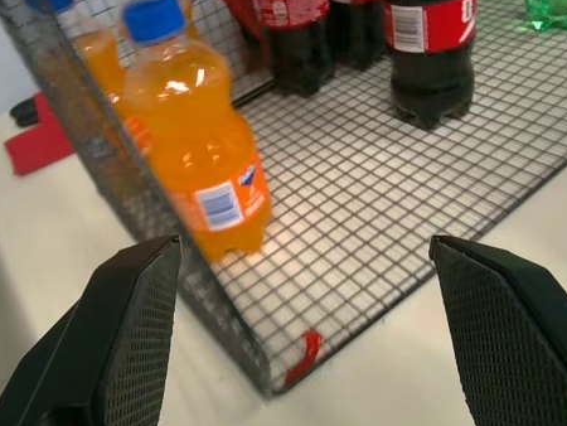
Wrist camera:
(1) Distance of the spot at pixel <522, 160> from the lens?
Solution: 33.4 cm.
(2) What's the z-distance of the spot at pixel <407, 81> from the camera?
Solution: 35.5 cm.
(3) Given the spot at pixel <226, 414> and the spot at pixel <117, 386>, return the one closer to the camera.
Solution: The spot at pixel <117, 386>.
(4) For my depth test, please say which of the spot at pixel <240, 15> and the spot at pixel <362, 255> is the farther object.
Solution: The spot at pixel <240, 15>.
